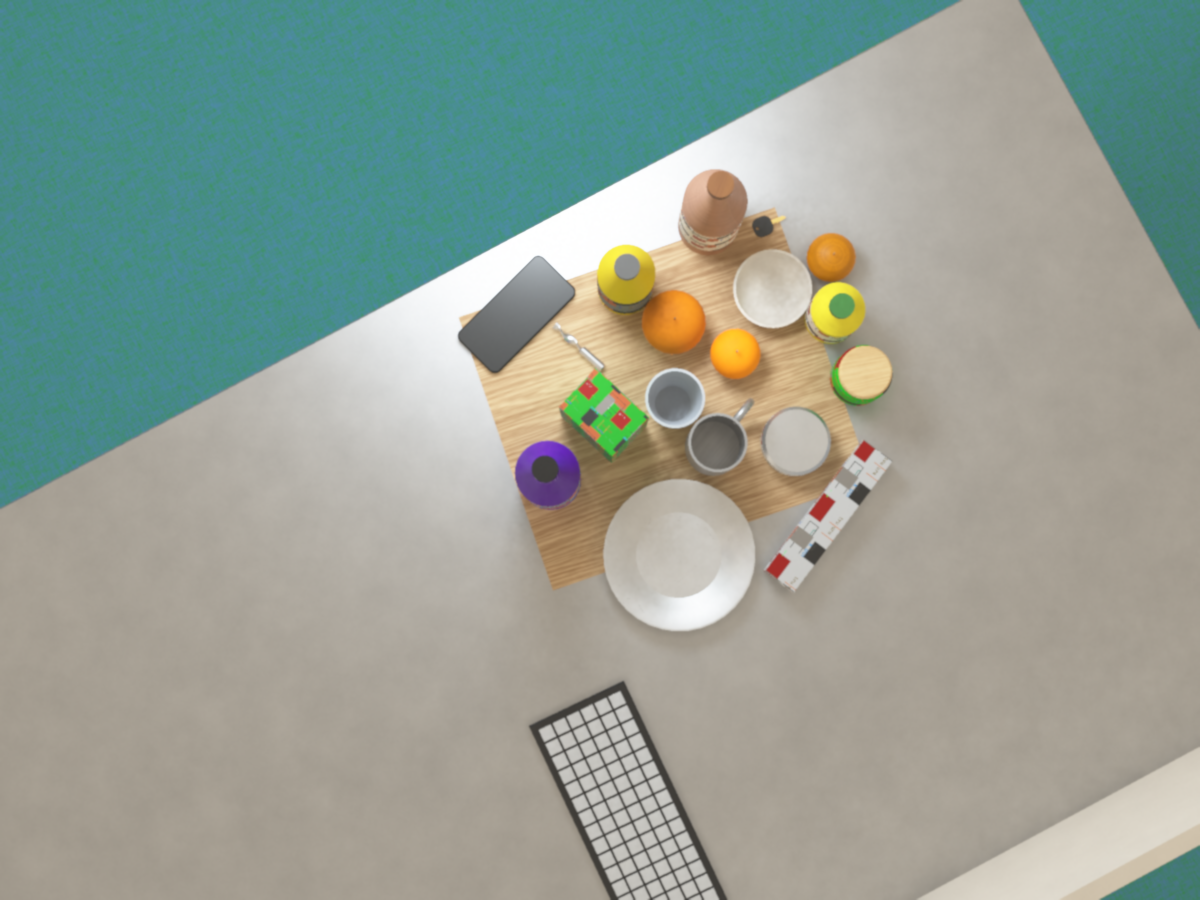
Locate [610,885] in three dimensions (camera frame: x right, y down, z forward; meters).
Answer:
(0.013, 0.535, 2.751)

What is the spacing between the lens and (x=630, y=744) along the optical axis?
108.67 inches

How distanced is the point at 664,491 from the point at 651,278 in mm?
280

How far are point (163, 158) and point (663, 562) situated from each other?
128.8 centimetres

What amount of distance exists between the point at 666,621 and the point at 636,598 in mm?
47

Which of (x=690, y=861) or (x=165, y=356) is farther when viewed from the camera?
(x=165, y=356)

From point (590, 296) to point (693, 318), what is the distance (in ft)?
0.482

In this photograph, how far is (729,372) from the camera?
275.3 centimetres

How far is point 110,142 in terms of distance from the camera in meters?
3.607

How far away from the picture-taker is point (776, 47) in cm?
361.5

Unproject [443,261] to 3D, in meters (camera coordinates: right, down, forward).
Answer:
(-0.251, -0.303, 3.597)

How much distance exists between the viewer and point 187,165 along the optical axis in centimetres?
360.5

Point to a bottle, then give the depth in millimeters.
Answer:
(835, 313), 2665 millimeters

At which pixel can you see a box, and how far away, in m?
[603, 415], 2.636 m

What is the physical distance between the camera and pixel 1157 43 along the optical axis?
3616 millimetres

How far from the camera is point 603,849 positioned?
275.1cm

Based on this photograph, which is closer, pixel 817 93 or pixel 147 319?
pixel 817 93

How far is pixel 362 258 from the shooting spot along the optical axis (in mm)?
3597
